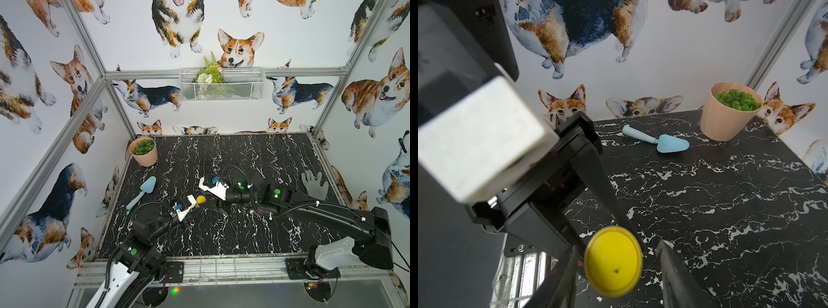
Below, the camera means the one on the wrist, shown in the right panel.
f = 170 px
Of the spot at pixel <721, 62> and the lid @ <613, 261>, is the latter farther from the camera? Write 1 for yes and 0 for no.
0

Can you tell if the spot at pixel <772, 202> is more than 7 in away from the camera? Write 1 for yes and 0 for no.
1

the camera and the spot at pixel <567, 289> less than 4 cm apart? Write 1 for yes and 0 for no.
0

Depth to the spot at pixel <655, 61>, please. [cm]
52.3

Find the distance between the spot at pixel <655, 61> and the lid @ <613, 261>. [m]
0.545

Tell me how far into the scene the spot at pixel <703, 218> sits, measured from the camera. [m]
0.394

